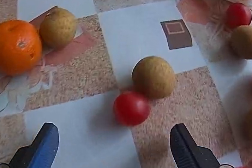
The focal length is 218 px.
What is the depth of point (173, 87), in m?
0.127
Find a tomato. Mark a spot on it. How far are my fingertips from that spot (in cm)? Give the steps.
Where the fingertips would meet: pixel (112, 126), depth ≈ 13.1 cm
Tomato: pixel (132, 107), depth ≈ 11.7 cm
Ahead = object depth − fingertip depth = 11.7 − 13.1 = -1.4 cm
Right of the fingertips ≈ 1.0 cm
Down from the fingertips ≈ -1.4 cm
Distance = √(ahead² + right² + down²) = √((-1.4)² + 1.0² + (-1.4)²) = 2.2 cm
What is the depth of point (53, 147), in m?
0.107
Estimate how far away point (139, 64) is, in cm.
12.5
